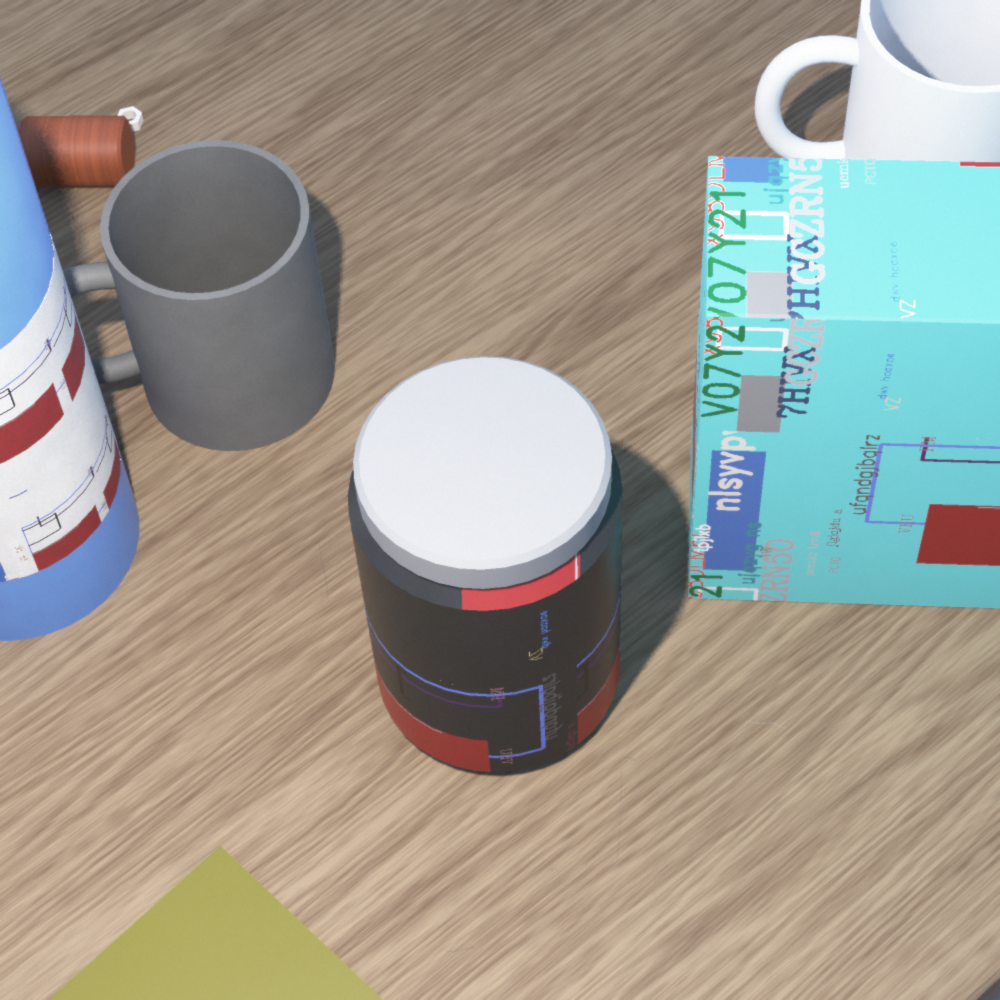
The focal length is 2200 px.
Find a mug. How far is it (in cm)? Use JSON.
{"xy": [226, 340], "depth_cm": 78.2}
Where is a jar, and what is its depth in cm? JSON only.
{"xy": [490, 561], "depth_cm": 64.9}
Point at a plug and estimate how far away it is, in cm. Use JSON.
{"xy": [77, 150], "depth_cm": 89.4}
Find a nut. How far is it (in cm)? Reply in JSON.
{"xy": [132, 115], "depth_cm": 93.5}
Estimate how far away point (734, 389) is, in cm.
68.7
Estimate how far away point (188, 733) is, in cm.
77.2
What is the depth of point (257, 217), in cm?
83.1
